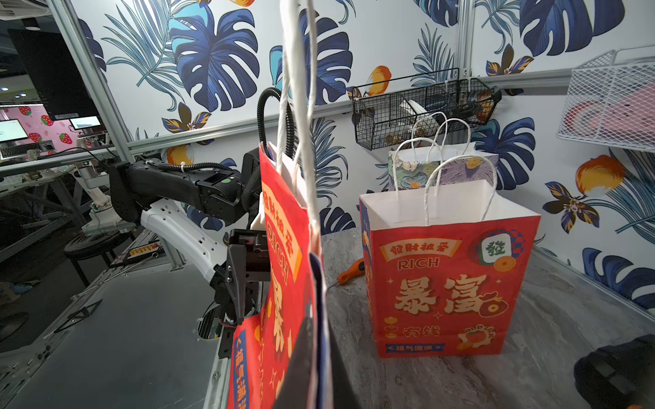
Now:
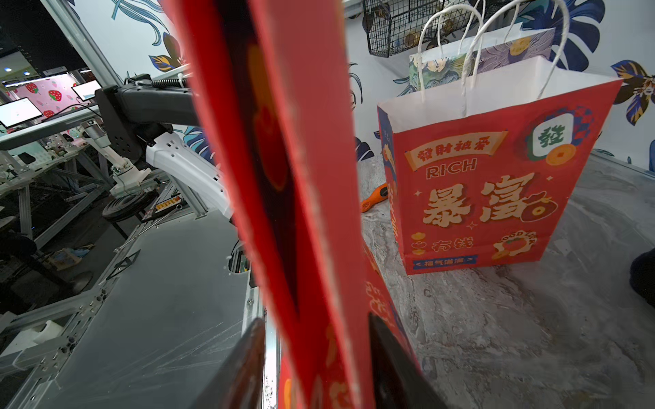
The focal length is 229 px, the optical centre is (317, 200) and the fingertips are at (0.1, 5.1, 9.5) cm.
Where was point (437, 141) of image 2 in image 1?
[407, 240]
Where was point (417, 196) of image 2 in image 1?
[389, 283]
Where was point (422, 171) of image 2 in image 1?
[394, 263]
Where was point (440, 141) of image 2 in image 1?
[408, 240]
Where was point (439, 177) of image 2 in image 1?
[408, 269]
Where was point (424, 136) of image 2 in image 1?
[396, 235]
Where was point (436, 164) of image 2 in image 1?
[406, 259]
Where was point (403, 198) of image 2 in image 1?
[377, 284]
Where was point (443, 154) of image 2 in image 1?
[412, 251]
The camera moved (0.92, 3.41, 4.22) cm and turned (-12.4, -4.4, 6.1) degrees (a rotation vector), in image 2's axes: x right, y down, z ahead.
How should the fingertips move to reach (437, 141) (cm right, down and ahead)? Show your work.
In image 1: (407, 240)
Lens distortion: small, but non-square pixels can throw off triangulation
Estimated depth ≈ 26.7 cm
Right of the camera ≈ 14.1 cm
Down from the camera ≈ -6.4 cm
From the fingertips = (right, down, depth) − fingertips = (14.1, -6.4, 26.7) − (0.1, 5.1, 9.5) = (14.0, -11.5, 17.2) cm
Between the fingers? no
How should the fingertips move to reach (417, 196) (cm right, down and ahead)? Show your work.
In image 1: (389, 283)
Lens distortion: small, but non-square pixels can throw off triangulation
Estimated depth ≈ 31.7 cm
Right of the camera = (x − centre x) × depth / focal length = (417 − 317) × 31.7 / 229 = 13.8 cm
Down from the camera = (y − centre y) × depth / focal length = (196 − 200) × 31.7 / 229 = -0.6 cm
From the fingertips = (right, down, depth) − fingertips = (13.8, -0.6, 31.7) − (0.1, 5.1, 9.5) = (13.7, -5.7, 22.2) cm
Between the fingers? no
